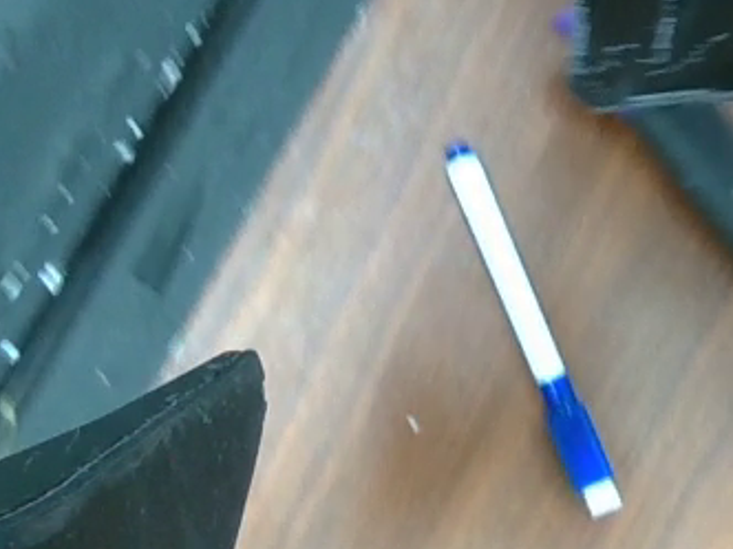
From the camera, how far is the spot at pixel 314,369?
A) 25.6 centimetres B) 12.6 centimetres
A
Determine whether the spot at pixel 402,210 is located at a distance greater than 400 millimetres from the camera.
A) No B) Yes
A
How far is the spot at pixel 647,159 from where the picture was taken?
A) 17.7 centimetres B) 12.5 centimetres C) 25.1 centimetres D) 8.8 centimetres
C
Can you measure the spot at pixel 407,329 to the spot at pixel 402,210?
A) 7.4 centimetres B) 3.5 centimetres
B
